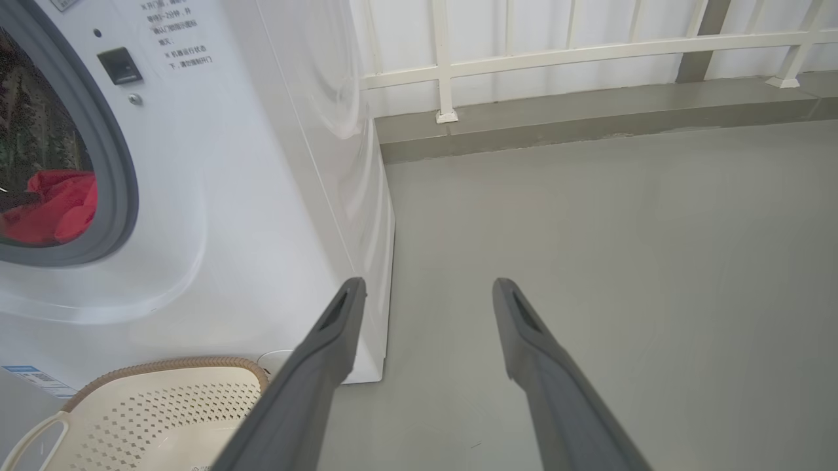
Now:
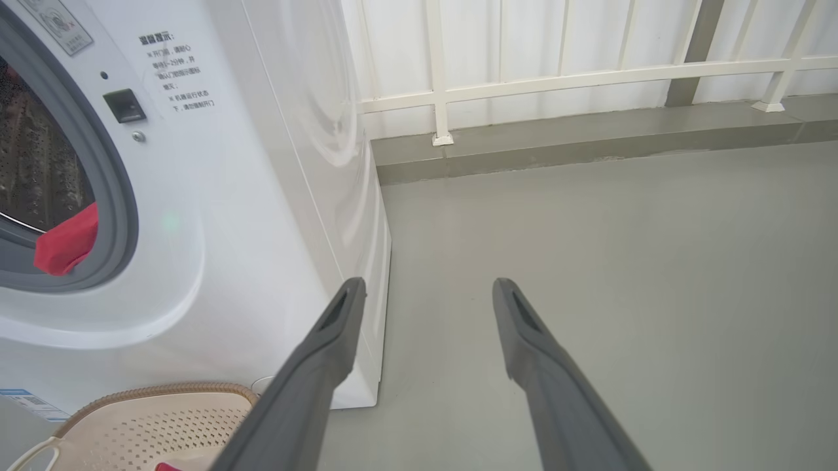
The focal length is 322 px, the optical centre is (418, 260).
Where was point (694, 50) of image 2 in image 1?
[709, 22]
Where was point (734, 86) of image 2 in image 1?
[748, 61]
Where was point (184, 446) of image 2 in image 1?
[192, 421]
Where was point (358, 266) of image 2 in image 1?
[362, 241]
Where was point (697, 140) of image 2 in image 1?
[709, 116]
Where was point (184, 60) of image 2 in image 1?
[180, 12]
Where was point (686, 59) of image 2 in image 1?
[700, 31]
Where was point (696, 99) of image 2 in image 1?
[709, 75]
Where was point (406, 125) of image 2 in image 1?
[409, 102]
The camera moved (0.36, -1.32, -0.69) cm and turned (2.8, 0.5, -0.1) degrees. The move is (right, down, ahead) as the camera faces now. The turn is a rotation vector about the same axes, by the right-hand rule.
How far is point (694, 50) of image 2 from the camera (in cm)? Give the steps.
In image 1: (709, 22)
Lens distortion: too large to triangulate
Estimated depth ≈ 108.0 cm
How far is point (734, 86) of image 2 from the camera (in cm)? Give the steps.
In image 1: (748, 61)
Lens distortion: too large to triangulate
Estimated depth ≈ 114.9 cm
